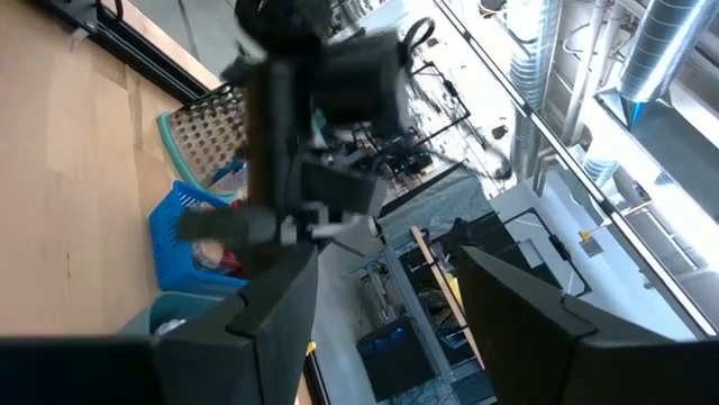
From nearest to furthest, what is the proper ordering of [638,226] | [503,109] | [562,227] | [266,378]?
1. [266,378]
2. [638,226]
3. [562,227]
4. [503,109]

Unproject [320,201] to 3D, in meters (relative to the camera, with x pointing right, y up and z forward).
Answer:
(-0.028, -0.001, 0.277)

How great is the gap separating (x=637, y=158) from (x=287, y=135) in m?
3.44

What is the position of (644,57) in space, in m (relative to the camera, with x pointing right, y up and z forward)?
(1.759, 0.871, 2.222)

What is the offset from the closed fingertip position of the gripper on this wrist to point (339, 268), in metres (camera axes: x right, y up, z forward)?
(-0.182, -0.621, 3.323)

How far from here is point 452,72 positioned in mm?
4453

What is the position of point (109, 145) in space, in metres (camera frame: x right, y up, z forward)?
(-0.283, 0.062, 0.413)

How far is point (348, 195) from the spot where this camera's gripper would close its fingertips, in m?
0.16

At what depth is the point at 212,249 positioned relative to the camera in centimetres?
38.2

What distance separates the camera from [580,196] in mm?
3984

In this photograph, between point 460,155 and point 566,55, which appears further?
point 460,155

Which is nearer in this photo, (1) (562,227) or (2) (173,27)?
(2) (173,27)

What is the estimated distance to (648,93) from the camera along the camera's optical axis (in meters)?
2.46

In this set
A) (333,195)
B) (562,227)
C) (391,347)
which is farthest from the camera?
(562,227)

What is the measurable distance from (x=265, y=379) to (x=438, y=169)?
4457 mm

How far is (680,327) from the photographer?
11.199 feet

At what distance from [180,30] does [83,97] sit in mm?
2970

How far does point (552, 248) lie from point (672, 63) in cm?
207.2

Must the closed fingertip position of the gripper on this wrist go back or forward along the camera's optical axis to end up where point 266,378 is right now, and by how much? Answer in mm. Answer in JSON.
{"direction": "back", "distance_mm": 46}

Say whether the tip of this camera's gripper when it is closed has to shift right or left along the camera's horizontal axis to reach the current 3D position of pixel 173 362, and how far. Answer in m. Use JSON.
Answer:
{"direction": "left", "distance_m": 0.029}

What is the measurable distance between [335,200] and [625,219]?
4.11 meters

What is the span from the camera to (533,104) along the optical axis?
4.31 metres

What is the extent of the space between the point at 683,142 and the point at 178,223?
3461 millimetres

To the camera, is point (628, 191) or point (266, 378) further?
point (628, 191)

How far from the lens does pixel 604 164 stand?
3.37m

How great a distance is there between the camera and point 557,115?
417.0cm

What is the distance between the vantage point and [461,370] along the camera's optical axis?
2915 millimetres
